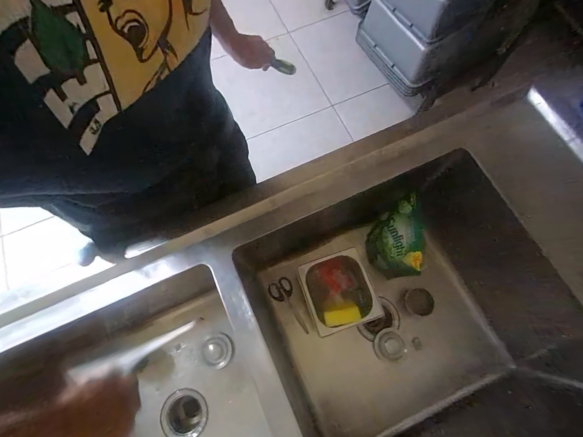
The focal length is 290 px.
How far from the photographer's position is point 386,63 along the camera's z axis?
1321 millimetres

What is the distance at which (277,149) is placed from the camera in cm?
189.8

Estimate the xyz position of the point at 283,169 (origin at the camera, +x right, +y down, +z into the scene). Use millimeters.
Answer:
(-53, -324, 1896)

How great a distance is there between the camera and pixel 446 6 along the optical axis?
1.00 meters

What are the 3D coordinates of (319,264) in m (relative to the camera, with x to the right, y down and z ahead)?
(0.076, 0.128, 0.796)

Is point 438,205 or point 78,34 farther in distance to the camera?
point 438,205

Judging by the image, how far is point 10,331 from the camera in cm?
47.8

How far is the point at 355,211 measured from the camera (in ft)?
2.59

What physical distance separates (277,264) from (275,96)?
1.41 metres

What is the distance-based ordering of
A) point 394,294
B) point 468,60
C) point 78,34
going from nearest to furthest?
point 78,34 < point 394,294 < point 468,60

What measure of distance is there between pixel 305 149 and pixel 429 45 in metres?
0.89

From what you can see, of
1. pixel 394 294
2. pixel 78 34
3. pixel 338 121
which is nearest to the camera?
pixel 78 34

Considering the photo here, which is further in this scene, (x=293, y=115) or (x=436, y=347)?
(x=293, y=115)

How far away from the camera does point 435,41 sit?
104.1 cm

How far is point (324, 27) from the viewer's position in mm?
1758

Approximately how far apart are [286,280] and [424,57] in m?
1.00

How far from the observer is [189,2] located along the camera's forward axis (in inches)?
8.27

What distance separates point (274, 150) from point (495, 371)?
5.390 feet

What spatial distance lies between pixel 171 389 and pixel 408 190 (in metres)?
0.84

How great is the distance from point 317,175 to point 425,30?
890mm

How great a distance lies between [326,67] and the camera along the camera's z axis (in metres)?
1.76

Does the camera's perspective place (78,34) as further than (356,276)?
No

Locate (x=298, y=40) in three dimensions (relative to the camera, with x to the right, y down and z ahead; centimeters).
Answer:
(4.5, -111.0, 179.5)
